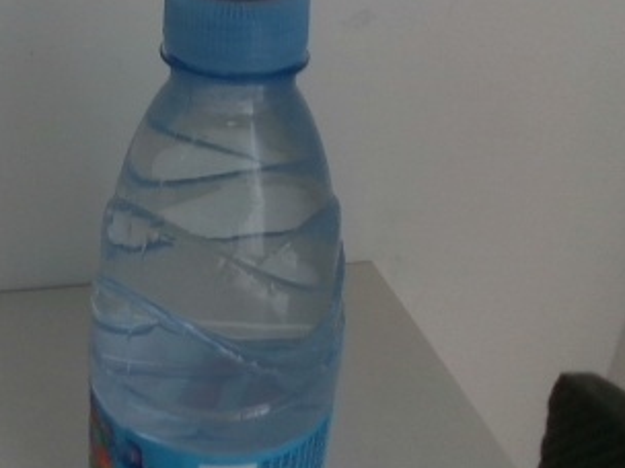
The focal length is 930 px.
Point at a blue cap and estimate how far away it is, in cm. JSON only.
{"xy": [239, 19], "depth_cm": 19.4}
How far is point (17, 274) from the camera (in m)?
0.374
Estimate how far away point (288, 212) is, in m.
0.210
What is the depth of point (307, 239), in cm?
21.9
